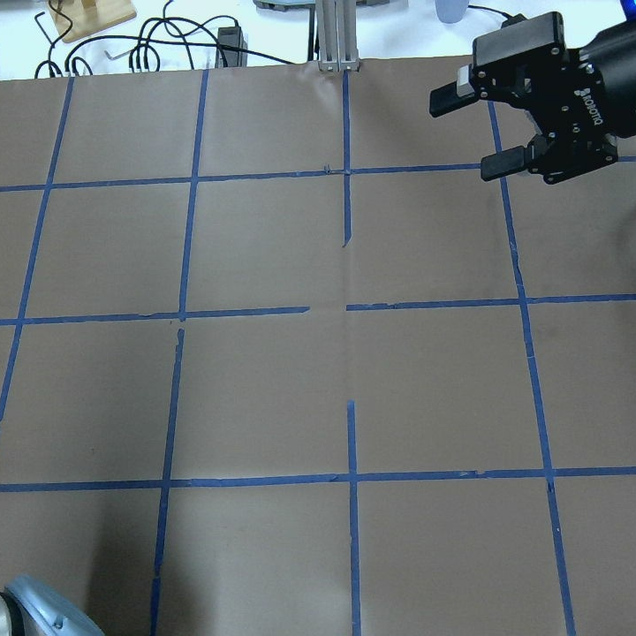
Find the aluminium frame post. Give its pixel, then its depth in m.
(337, 19), 0.974 m
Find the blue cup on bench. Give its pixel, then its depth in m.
(450, 11), 1.190 m
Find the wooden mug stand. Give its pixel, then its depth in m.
(86, 16), 1.259 m
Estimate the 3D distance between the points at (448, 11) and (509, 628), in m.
1.06
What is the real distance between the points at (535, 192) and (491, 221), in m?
0.09
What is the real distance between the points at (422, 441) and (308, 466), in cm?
15.1
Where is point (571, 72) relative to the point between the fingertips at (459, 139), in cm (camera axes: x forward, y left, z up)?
-8.9, -5.7, 1.8
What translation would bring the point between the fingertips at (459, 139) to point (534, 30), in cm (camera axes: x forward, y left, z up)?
-10.7, -2.6, 3.8
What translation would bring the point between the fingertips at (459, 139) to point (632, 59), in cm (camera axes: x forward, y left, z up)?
-11.1, -8.6, 1.8
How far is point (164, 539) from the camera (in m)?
0.77
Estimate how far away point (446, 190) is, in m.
0.95
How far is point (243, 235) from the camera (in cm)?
94.5
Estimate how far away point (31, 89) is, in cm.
109.7
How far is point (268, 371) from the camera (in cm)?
85.0
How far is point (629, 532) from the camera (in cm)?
74.2
